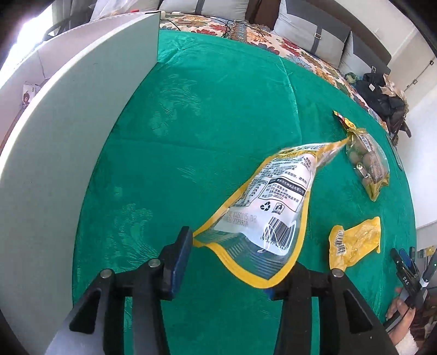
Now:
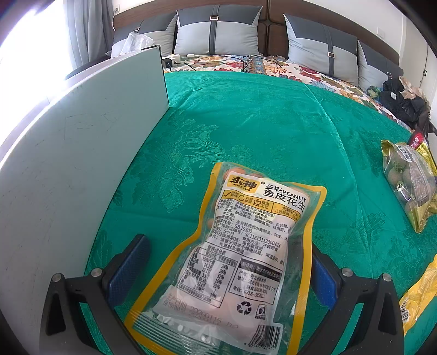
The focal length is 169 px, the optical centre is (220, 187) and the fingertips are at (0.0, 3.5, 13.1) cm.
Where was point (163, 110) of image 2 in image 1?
[152, 64]
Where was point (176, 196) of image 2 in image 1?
[164, 127]
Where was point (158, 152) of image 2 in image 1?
[149, 97]
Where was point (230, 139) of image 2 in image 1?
[206, 92]
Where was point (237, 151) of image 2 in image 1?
[210, 101]
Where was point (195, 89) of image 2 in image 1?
[180, 49]
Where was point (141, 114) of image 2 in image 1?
[138, 66]
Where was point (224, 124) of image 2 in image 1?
[202, 80]
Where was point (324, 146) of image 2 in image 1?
[281, 108]
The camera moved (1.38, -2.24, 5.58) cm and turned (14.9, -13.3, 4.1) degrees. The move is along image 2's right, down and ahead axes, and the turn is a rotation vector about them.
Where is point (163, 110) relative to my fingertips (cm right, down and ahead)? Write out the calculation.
Match in image 1: (152, 64)
Lens distortion: too large to triangulate
Depth ≈ 20.9 cm
Right of the camera ≈ -8.0 cm
Down from the camera ≈ -10.8 cm
Offset = (right, down, depth) - fingertips = (-8.0, -10.8, 20.9) - (0.0, 3.5, 13.1) = (-8.0, -14.3, 7.8) cm
Between the fingers? no
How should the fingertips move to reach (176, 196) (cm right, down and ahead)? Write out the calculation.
Match in image 1: (164, 127)
Lens distortion: too large to triangulate
Depth ≈ 13.6 cm
Right of the camera ≈ -3.7 cm
Down from the camera ≈ 0.7 cm
Offset = (right, down, depth) - fingertips = (-3.7, 0.7, 13.6) - (0.0, 3.5, 13.1) = (-3.7, -2.8, 0.5) cm
Between the fingers? no
